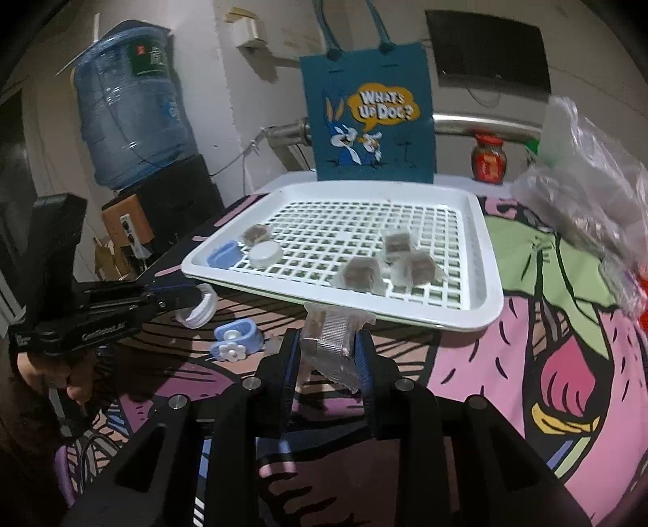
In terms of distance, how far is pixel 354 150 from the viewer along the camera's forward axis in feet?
1.559

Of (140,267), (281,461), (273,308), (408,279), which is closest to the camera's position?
(281,461)

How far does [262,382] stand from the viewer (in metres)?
0.077

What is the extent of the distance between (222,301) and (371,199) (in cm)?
25.5

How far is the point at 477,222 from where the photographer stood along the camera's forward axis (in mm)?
226

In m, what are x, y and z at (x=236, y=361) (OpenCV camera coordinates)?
(-0.072, 0.072, 0.182)

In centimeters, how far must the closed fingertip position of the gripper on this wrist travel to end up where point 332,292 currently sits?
5.0

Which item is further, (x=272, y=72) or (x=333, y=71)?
(x=272, y=72)

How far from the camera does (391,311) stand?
153mm

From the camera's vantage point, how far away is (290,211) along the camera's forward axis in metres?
0.383

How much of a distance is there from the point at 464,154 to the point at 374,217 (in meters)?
1.376

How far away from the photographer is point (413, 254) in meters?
0.206

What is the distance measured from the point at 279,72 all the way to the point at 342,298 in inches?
30.04

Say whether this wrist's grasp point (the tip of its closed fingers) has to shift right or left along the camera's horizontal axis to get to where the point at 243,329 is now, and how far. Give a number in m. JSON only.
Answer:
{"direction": "left", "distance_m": 0.068}

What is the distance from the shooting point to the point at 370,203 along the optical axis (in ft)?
1.165

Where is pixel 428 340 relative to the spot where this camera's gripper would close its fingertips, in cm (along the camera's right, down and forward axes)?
(7.5, 1.4, 4.1)

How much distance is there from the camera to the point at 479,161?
406mm

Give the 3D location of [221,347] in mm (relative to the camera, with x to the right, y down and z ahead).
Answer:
(-81, 58, 175)

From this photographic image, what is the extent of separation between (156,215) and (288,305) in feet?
1.311

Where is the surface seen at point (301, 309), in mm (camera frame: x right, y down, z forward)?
(-21, 33, 220)

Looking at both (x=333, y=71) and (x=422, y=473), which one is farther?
(x=333, y=71)

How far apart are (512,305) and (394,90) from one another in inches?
16.76

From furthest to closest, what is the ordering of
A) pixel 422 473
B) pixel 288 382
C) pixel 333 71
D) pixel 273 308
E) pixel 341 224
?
pixel 333 71 > pixel 341 224 > pixel 273 308 > pixel 288 382 > pixel 422 473

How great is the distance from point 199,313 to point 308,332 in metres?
0.111

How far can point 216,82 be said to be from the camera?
1.389 feet

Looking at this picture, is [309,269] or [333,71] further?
[333,71]

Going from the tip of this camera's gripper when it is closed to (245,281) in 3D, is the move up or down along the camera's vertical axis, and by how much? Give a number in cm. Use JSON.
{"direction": "up", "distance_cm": 2.9}
